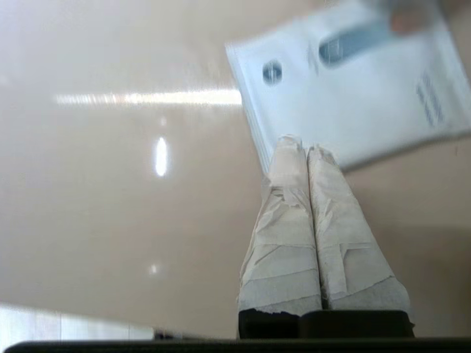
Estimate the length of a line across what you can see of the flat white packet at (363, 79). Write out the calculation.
True span ≈ 12.3 cm
Opposite edges: (247, 115), (457, 51)
Span in the image = √((457 − 247)² + (115 − 51)²) = 220 px
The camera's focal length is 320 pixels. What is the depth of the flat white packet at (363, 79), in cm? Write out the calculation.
Distance from the camera = focal length × true span / span in the image = 320 × 12.3 / 220 = 17.9 cm
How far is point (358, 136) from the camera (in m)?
0.182
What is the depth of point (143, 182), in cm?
22.3
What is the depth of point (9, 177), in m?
0.251
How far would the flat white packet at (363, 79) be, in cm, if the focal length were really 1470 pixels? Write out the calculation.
Distance from the camera = focal length × true span / span in the image = 1470 × 12.3 / 220 = 82.2 cm
